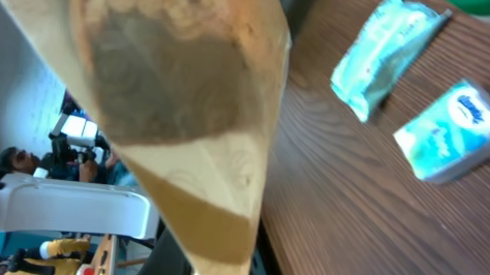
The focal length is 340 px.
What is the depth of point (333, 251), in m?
0.364
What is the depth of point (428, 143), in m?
0.275
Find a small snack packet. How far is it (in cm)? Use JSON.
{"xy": [403, 25], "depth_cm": 33.9}
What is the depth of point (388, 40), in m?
0.348
